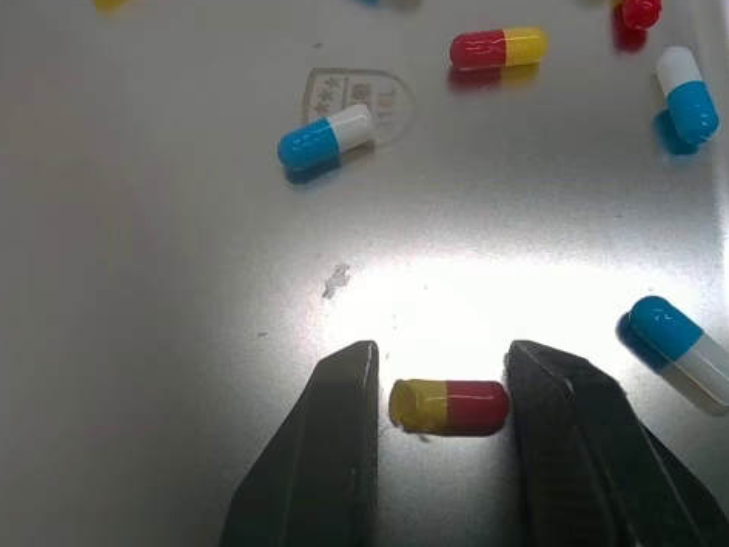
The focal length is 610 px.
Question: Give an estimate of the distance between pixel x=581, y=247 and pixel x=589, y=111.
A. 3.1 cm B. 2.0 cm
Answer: A

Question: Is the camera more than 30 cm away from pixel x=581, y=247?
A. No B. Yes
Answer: A

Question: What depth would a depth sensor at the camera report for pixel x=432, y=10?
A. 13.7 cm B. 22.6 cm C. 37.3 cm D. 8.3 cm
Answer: A

